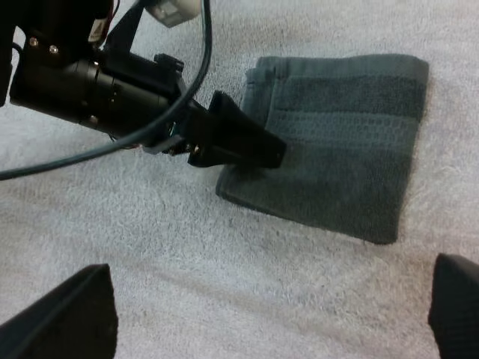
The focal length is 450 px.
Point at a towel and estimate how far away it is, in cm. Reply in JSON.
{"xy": [346, 115], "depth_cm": 38.9}
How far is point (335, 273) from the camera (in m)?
0.36
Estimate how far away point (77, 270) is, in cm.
46.8
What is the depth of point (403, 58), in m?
0.38
